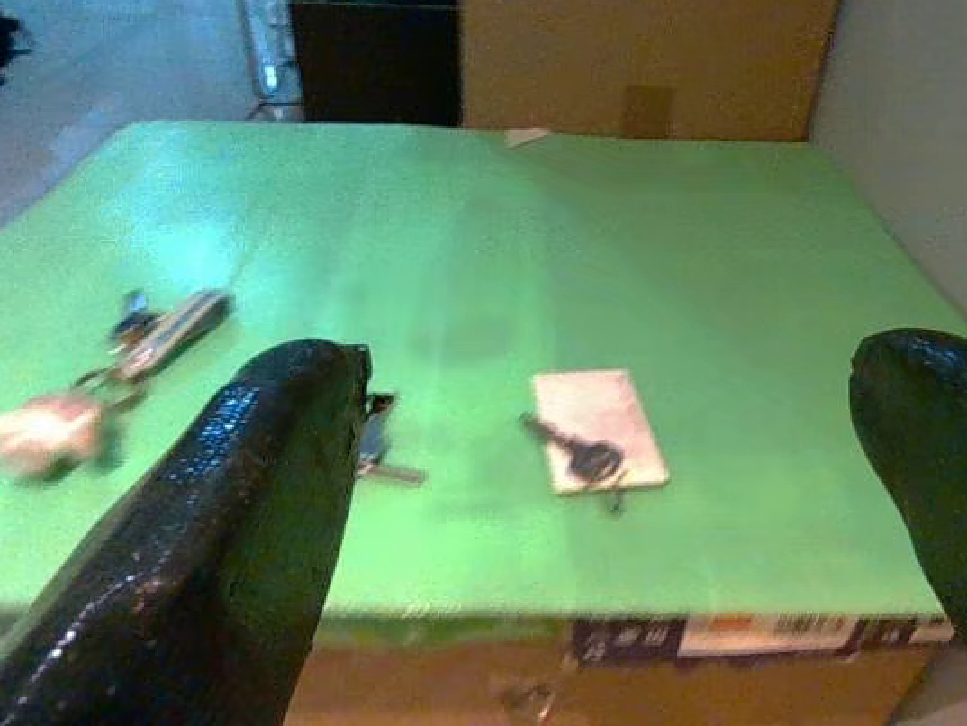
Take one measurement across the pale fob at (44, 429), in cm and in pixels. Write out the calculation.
Real span ≈ 3.0 cm
Opposite edges: (34, 399), (57, 464)
Apparent span = √((57 - 34)² + (464 - 399)²) = 69 px
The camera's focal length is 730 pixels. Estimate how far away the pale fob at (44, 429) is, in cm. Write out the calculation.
Distance from the camera = focal length · real span / apparent span = 730 · 3.0 / 69 = 31.7 cm
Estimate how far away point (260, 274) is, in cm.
46.0
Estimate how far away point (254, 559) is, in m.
0.065
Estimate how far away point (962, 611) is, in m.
0.081
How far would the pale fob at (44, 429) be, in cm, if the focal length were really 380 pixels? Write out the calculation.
Distance from the camera = focal length · real span / apparent span = 380 · 3.0 / 69 = 16.5 cm
